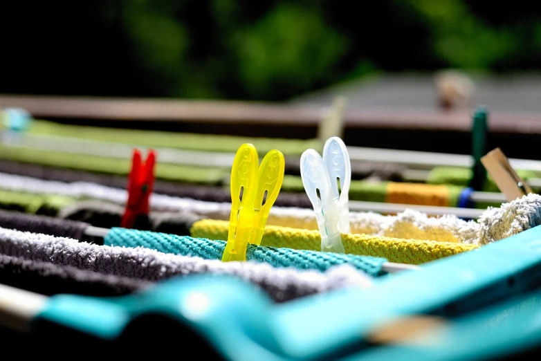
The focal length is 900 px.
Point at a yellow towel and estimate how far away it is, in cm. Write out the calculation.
Pixel: (348, 240)
Edges: (190, 229), (474, 248)
Size in the image = √((474 − 190)² + (248 − 229)²) = 285 px
Real size ≈ 19.4 cm
Depth = focal length × real size / size in the image = 900 × 19.4 / 285 = 61.3 cm
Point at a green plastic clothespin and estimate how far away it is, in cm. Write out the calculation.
Pixel: (479, 148)
Edges: (477, 190), (480, 106)
Size in the image = √((480 − 477)² + (190 − 106)²) = 84 px
Real size ≈ 7.5 cm
Depth = focal length × real size / size in the image = 900 × 7.5 / 84 = 80.4 cm
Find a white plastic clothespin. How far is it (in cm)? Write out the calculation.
Pixel: (328, 191)
Edges: (325, 142), (335, 252)
Size in the image = √((335 − 325)² + (252 − 142)²) = 110 px
Real size ≈ 7.5 cm
Depth = focal length × real size / size in the image = 900 × 7.5 / 110 = 61.4 cm
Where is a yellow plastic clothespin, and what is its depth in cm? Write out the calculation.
Pixel: (252, 198)
Edges: (235, 260), (270, 151)
Size in the image = √((270 − 235)² + (260 − 151)²) = 114 px
Real size ≈ 7.6 cm
Depth = focal length × real size / size in the image = 900 × 7.6 / 114 = 60.0 cm
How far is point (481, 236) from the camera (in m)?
0.624
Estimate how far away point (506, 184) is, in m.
0.669
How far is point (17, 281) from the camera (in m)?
0.557
